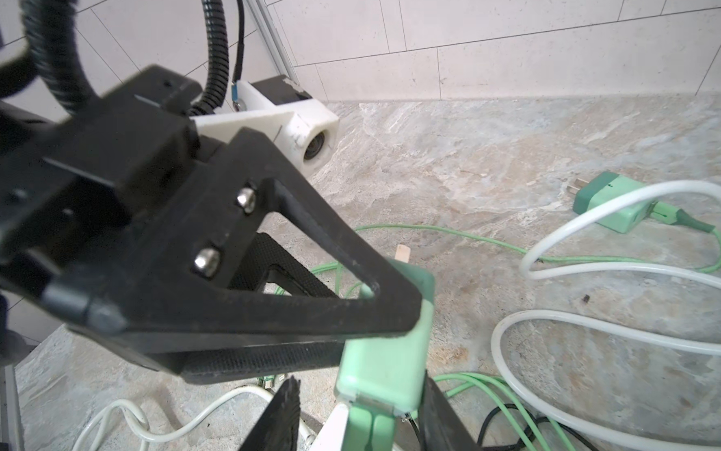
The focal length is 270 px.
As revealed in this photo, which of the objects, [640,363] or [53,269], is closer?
[53,269]

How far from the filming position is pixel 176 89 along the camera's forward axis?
0.269 ft

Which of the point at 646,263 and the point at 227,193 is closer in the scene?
the point at 227,193

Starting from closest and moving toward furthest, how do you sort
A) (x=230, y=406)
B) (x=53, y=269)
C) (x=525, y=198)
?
(x=53, y=269) < (x=230, y=406) < (x=525, y=198)

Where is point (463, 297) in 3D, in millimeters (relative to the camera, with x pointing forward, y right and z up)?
(259, 98, -65)

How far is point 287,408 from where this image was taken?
0.077 metres

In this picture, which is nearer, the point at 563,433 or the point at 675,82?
the point at 563,433

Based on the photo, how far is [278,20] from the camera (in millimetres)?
648

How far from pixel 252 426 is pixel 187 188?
25.4cm

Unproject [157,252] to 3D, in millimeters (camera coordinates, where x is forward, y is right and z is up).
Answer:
(62, -46, -6)

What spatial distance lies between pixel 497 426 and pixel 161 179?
24.1 centimetres

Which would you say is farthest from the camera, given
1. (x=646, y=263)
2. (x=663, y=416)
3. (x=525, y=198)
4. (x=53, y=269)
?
(x=525, y=198)

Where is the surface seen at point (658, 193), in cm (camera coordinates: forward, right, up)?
(15.6, 16.6, 1.6)

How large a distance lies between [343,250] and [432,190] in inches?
11.57

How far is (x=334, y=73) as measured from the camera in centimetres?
65.7

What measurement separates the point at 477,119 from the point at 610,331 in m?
0.328

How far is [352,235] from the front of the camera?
0.316 ft

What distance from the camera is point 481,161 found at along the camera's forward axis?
37.1 cm

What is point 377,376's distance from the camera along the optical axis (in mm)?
85

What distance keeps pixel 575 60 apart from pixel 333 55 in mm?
449

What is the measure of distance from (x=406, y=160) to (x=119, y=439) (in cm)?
46.9

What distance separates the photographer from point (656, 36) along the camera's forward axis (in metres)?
0.344

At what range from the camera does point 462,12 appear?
1.441ft
